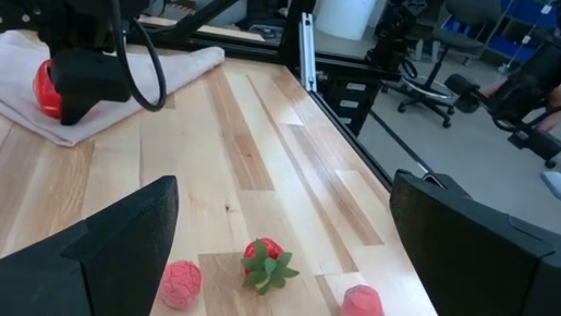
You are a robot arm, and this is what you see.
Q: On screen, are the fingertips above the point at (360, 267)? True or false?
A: true
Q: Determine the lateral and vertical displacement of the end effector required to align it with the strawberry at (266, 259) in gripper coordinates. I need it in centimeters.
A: 0.1 centimeters to the right, then 11.6 centimeters down
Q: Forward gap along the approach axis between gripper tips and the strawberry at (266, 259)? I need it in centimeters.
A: 10.4 centimeters
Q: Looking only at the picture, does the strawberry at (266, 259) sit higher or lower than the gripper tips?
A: lower
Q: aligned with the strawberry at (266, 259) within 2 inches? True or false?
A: false
